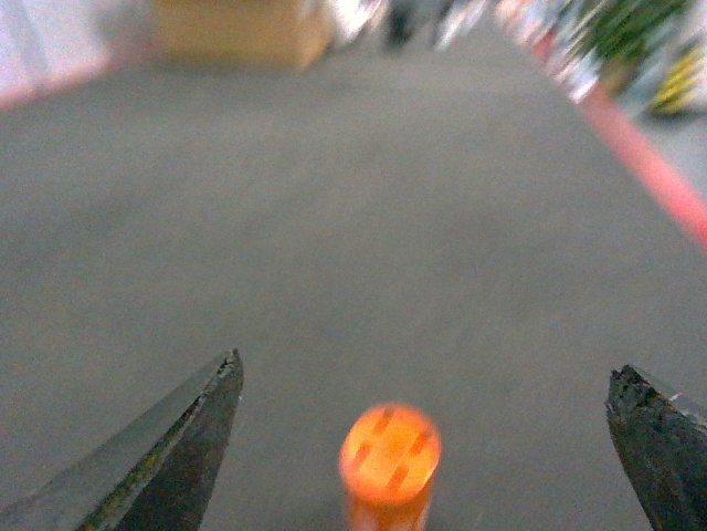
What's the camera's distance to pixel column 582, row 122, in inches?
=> 30.3 inches.
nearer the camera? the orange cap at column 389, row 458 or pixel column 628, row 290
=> The orange cap at column 389, row 458.
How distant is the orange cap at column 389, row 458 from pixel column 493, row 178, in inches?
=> 19.1 inches.
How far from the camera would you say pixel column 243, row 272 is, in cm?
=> 43.6 centimeters.
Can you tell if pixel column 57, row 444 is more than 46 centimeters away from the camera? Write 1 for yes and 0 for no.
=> 0
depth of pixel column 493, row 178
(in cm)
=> 60.0 centimeters.
